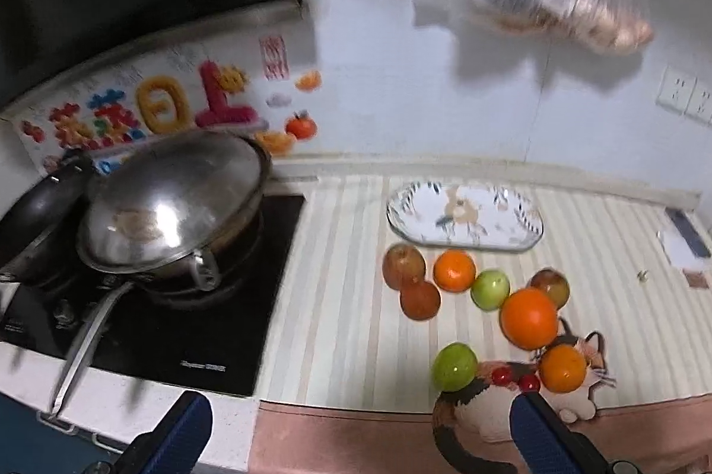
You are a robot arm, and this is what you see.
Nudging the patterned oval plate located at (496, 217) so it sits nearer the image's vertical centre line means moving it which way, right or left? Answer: Left.
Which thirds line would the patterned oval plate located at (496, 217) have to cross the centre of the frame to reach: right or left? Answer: Left.
